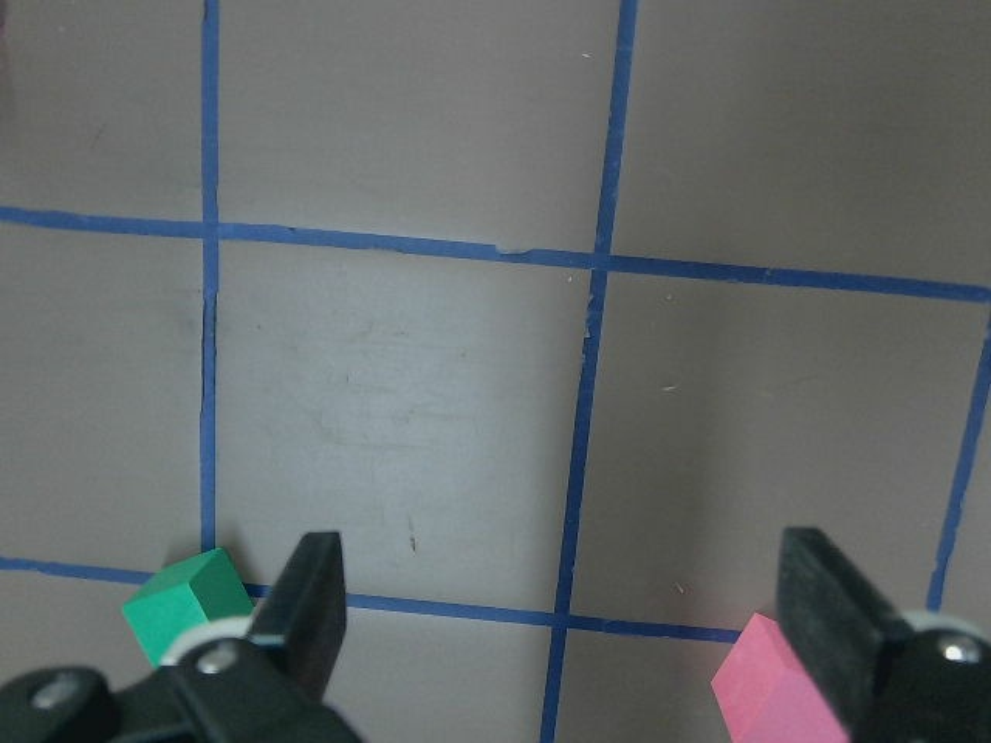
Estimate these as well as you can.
Scanning the image like a line of English text, which would you come to first, the pink cube at (768, 697) or the green cube at (202, 588)?

The green cube.

In Hebrew reading order, which of the pink cube at (768, 697) or the green cube at (202, 588) would be read last?

The green cube.

